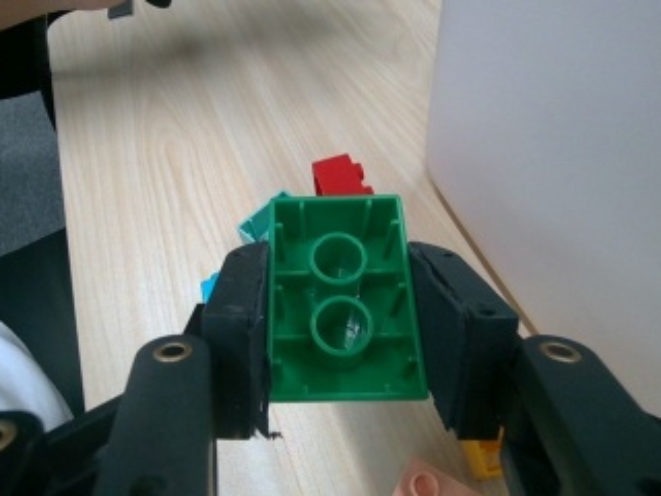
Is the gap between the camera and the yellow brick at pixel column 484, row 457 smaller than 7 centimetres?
no

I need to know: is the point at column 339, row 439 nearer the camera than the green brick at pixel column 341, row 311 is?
no

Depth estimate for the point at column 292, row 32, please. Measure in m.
0.335 metres

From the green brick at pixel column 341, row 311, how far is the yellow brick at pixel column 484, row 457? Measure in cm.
10.8 centimetres

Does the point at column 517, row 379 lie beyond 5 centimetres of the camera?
yes

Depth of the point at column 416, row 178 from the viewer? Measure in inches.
9.9 inches

